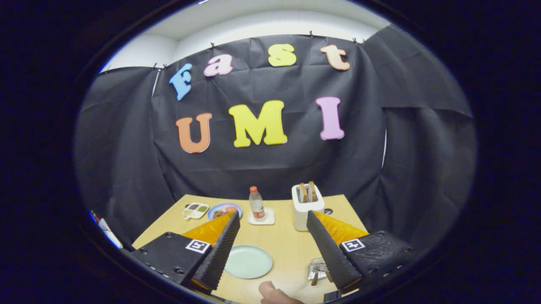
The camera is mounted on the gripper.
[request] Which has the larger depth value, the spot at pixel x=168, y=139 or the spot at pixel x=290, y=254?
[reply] The spot at pixel x=168, y=139
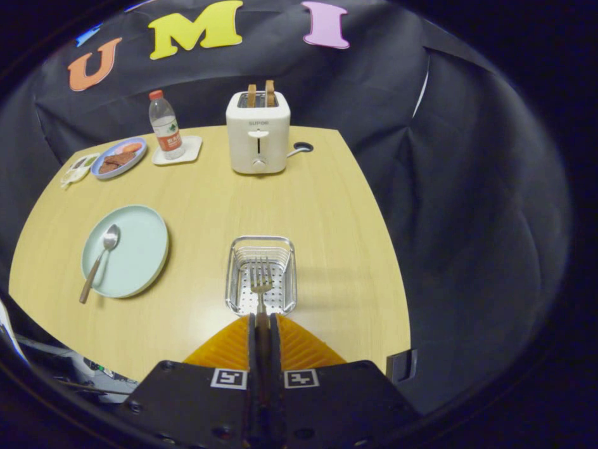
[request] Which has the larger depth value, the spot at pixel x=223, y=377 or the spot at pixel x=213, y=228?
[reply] The spot at pixel x=213, y=228
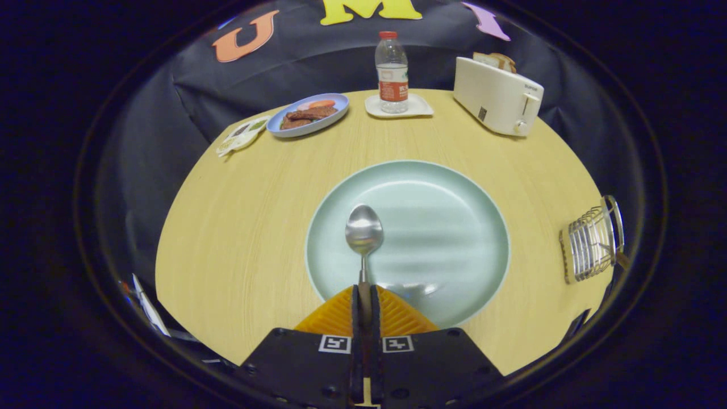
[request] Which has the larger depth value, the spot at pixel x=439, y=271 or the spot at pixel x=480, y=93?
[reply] The spot at pixel x=480, y=93
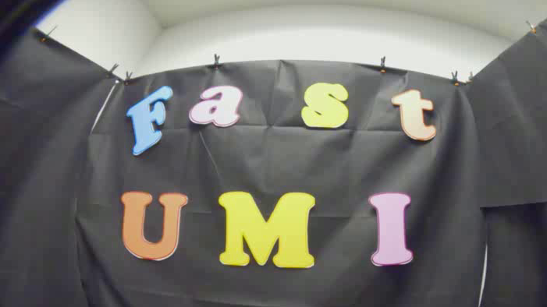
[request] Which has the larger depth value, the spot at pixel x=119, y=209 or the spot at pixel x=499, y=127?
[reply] The spot at pixel x=119, y=209
